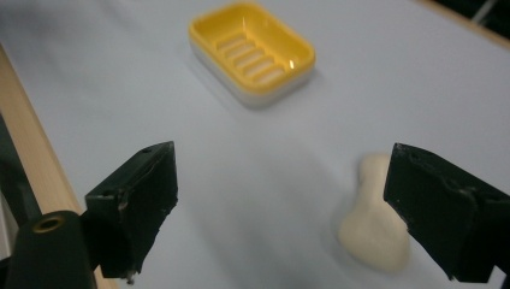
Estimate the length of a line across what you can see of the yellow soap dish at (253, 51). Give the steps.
True size ~ 9.8 cm
Edges: (219, 81), (279, 20)
Size in pixels = sqrt((279 - 219)**2 + (81 - 20)**2) = 86 px
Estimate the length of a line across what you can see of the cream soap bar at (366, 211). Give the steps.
True size ~ 7.4 cm
Edges: (358, 177), (382, 270)
Size in pixels = sqrt((382 - 358)**2 + (270 - 177)**2) = 96 px
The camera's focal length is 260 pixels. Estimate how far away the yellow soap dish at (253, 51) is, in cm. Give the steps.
Distance from the camera = focal length * true size / size in pixels = 260 * 9.8 / 86 = 29.6 cm
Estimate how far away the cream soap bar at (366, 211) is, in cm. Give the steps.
Distance from the camera = focal length * true size / size in pixels = 260 * 7.4 / 96 = 20.0 cm
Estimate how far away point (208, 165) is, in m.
0.239
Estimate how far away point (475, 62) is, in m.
0.328
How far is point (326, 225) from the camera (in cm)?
21.6
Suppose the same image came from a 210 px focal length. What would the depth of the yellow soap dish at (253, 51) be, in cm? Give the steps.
Distance from the camera = focal length * true size / size in pixels = 210 * 9.8 / 86 = 23.9 cm
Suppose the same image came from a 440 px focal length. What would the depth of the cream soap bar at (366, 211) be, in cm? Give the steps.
Distance from the camera = focal length * true size / size in pixels = 440 * 7.4 / 96 = 33.9 cm
